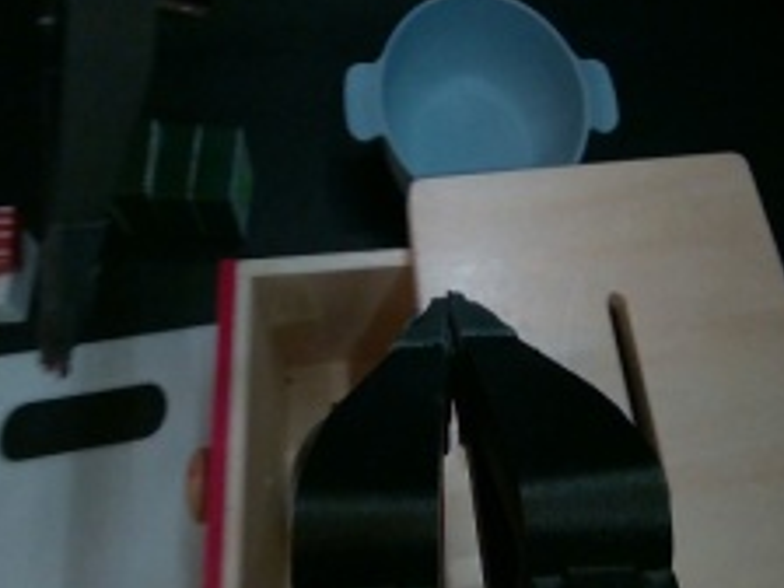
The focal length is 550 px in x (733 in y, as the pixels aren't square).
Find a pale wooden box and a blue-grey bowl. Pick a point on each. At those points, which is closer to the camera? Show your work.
Pale wooden box: at (659, 337), depth ≈ 19.4 cm
Blue-grey bowl: at (491, 85), depth ≈ 35.4 cm
Compare the depths: 19.4 < 35.4
Closer to the camera: pale wooden box
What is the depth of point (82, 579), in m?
0.241
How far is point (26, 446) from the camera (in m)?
0.258
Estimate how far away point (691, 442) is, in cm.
18.2
